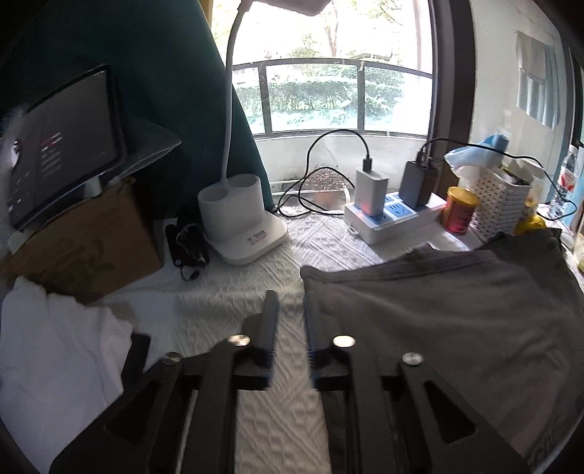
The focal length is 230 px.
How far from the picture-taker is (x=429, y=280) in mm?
225

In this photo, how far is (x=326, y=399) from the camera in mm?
145

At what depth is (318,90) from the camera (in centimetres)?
144.8

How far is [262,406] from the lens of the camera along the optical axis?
144 millimetres

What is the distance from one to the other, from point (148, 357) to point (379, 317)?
234 mm

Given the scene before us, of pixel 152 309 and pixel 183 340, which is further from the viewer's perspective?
pixel 152 309

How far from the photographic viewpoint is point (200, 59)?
0.16 metres

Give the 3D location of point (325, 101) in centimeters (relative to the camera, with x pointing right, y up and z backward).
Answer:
(27.3, 109.8, -150.8)

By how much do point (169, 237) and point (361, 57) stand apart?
1.87m

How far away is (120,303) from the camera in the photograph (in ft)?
0.69

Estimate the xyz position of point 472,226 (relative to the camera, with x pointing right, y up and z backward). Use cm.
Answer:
(31.5, 2.4, -29.4)

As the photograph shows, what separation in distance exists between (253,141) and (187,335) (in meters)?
0.25

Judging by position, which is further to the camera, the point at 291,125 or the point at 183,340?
the point at 291,125

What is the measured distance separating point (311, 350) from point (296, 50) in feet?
6.07

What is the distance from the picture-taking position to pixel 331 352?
0.07 m

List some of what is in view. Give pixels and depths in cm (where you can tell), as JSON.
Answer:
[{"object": "dark grey garment", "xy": [438, 328], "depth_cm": 17.8}, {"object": "cardboard box", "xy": [80, 241]}, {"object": "white textured cloth", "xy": [226, 303], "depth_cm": 21.6}]

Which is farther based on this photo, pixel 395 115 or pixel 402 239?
pixel 395 115

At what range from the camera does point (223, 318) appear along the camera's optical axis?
20.9 cm
